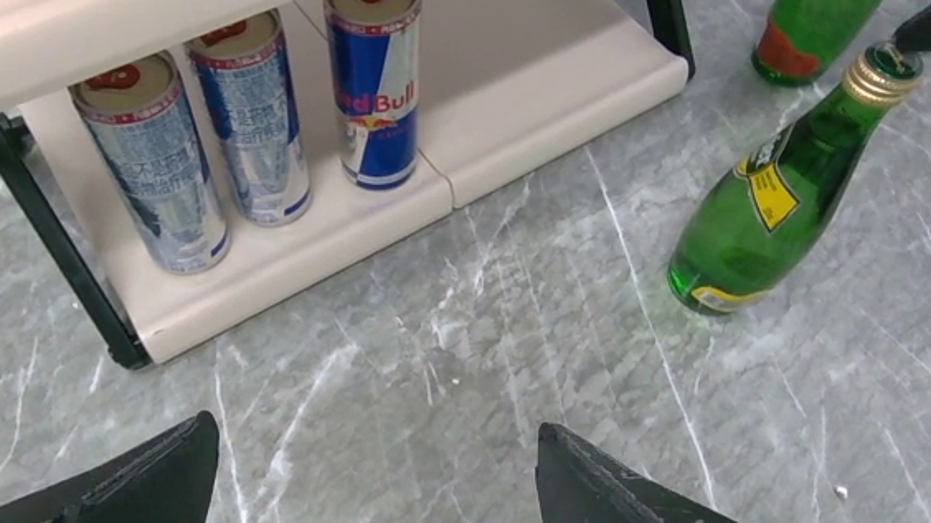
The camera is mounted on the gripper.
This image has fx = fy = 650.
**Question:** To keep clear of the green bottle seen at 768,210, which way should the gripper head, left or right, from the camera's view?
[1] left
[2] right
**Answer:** [1]

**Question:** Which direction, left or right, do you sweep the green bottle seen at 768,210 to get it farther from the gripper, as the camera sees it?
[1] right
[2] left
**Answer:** [1]

